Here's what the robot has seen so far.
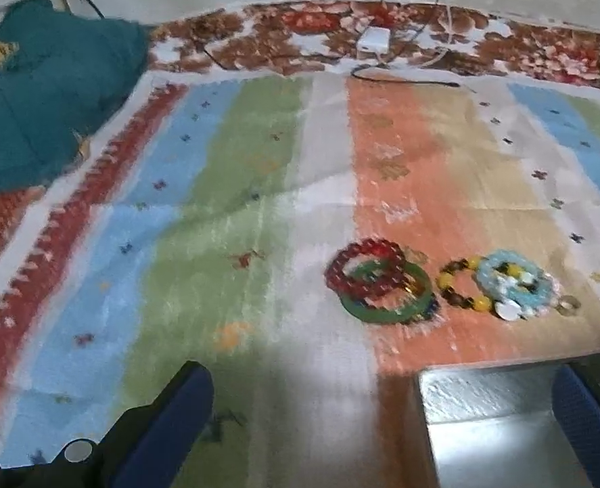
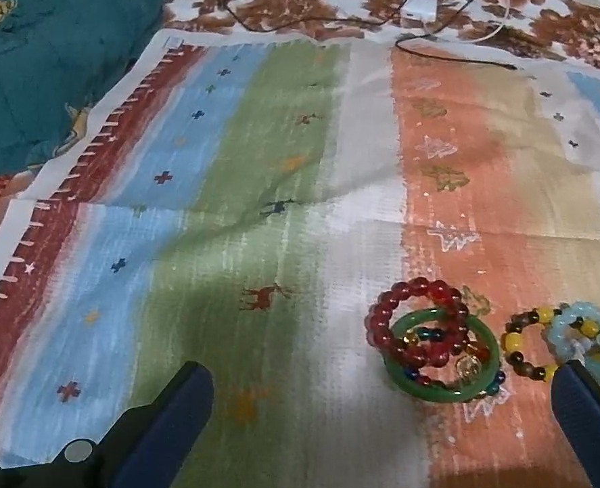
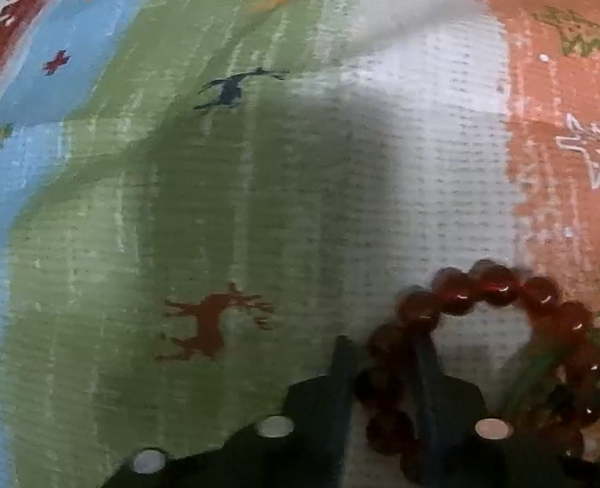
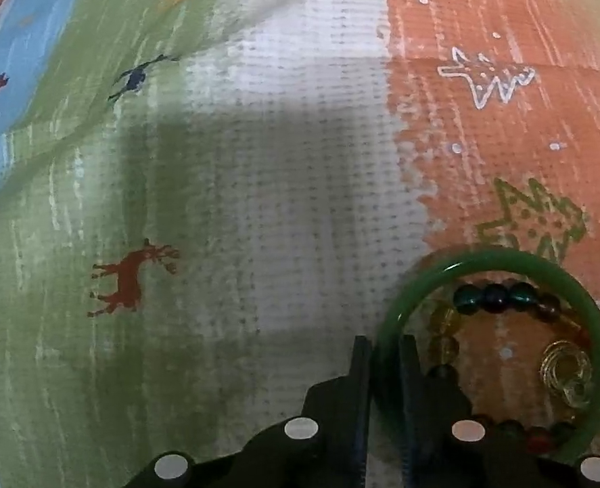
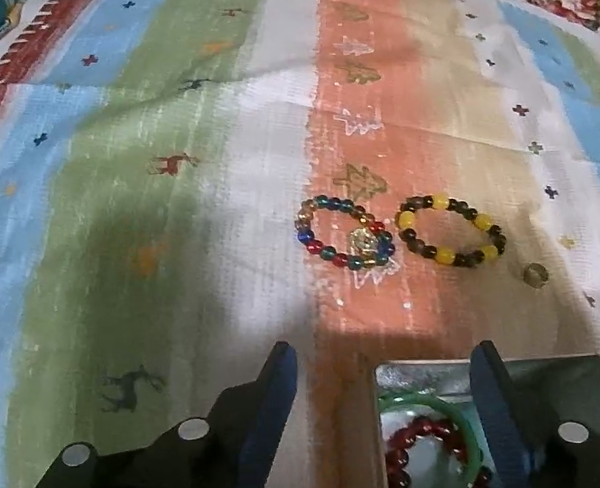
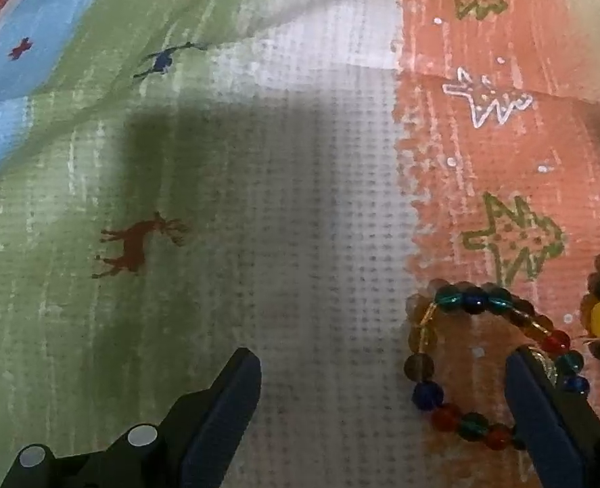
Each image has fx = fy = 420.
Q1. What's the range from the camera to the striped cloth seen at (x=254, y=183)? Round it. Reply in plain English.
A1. Its depth is about 6 in.

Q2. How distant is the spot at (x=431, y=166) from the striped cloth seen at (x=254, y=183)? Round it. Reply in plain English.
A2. ~3 in

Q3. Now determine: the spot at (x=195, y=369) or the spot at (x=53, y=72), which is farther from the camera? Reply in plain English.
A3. It would be the spot at (x=53, y=72).

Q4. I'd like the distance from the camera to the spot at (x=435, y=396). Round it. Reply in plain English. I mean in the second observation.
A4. Around 9 in.

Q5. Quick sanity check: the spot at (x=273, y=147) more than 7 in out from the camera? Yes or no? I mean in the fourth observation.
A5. No

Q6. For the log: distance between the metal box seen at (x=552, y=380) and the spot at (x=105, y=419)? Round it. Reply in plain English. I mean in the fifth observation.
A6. About 10 in apart.

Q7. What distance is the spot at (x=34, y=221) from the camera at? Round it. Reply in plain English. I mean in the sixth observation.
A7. I'd estimate 6 in.

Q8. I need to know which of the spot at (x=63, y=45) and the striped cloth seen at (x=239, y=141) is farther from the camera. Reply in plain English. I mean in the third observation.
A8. The spot at (x=63, y=45) is the more distant one.

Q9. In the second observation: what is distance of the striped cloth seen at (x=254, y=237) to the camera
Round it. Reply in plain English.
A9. It's about 13 in away.

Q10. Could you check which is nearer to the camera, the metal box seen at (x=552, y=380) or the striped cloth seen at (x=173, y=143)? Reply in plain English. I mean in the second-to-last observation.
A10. the metal box

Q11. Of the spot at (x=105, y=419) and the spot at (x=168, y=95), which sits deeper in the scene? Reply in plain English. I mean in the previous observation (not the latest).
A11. Looks like the spot at (x=168, y=95).

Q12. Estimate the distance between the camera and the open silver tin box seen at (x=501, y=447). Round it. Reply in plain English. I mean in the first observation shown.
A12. About 9 in.

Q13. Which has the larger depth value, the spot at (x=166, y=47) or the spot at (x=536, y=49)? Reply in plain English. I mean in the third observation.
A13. The spot at (x=166, y=47), it's more distant.

